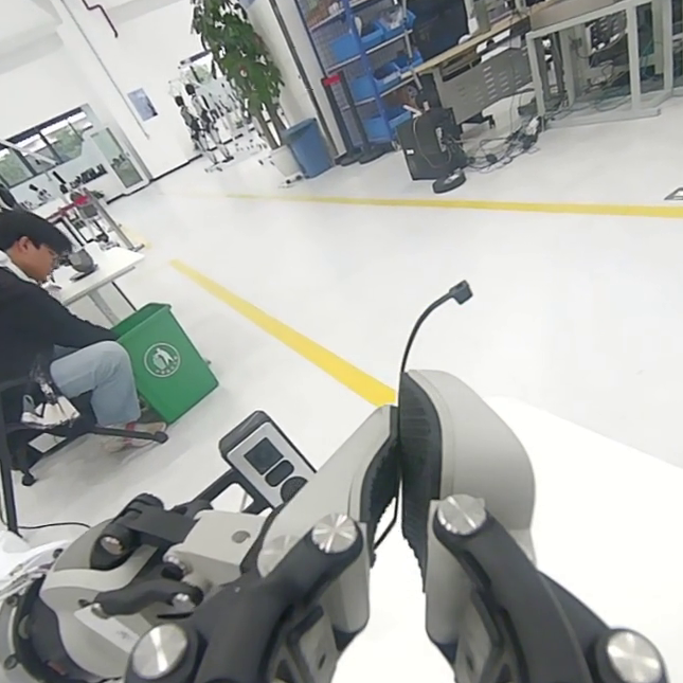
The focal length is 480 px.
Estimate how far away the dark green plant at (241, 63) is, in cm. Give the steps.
Physical span ≈ 53.3 cm
Edges: (221, 75), (267, 49)
Span in pixels = √((267 - 221)² + (75 - 49)²) = 53 px
Distance = focal length · physical span / span in pixels = 480 · 53.3 / 53 = 482.7 cm
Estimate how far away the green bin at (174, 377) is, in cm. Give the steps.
Physical span ≈ 49.1 cm
Edges: (132, 315), (191, 407)
Span in pixels = √((191 - 132)² + (407 - 315)²) = 109 px
Distance = focal length · physical span / span in pixels = 480 · 49.1 / 109 = 216.2 cm
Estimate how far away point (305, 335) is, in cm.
246.0
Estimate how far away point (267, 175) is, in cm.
568.3
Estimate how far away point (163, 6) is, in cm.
565.1
